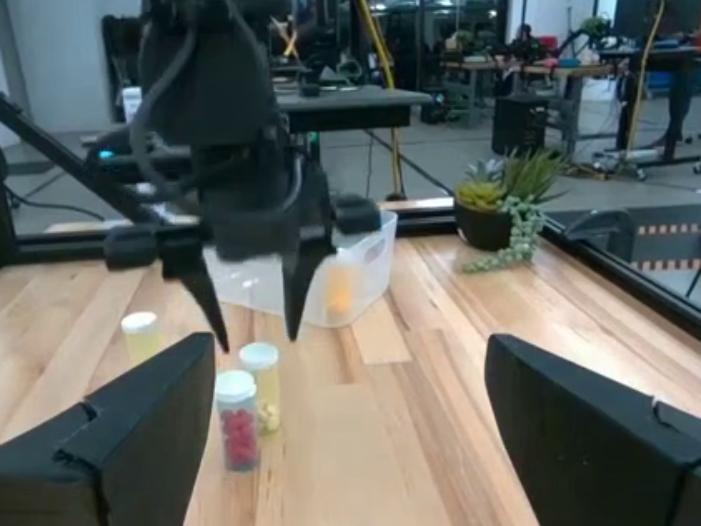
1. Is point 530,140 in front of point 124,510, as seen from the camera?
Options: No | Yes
No
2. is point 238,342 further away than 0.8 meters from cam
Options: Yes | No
No
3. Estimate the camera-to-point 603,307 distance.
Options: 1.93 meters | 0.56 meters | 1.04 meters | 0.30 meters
0.56 meters
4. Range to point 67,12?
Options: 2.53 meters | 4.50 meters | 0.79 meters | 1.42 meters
4.50 meters
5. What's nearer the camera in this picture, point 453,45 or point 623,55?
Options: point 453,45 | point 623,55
point 623,55
